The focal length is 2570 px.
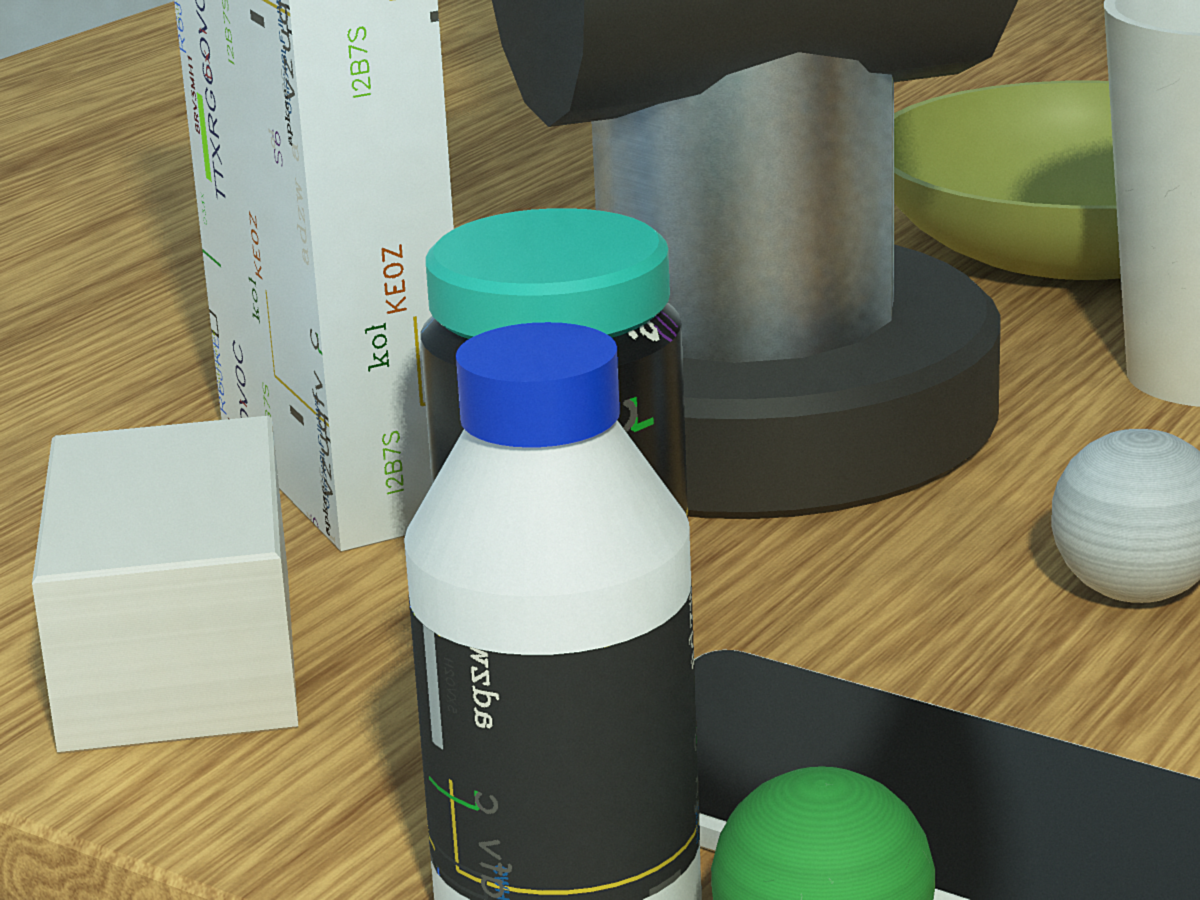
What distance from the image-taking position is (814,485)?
0.69 metres

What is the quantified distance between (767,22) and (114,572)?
21.8 cm

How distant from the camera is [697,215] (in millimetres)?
688

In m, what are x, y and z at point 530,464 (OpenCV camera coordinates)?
(-0.013, 0.003, 0.472)

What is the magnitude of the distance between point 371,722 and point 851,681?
0.11m

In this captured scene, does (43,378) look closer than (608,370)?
No

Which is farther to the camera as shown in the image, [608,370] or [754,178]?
[754,178]

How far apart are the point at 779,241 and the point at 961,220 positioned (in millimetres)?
148

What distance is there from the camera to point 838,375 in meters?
0.69

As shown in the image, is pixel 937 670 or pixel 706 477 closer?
pixel 937 670

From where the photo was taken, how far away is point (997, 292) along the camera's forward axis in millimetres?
841

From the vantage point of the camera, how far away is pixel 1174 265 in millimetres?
730

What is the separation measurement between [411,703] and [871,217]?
19.6 cm

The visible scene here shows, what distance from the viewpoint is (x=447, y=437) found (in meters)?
0.58

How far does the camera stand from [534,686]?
0.48 metres

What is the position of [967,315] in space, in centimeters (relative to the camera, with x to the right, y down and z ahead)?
(10.4, -3.8, 72.6)

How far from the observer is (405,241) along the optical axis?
66.0 cm
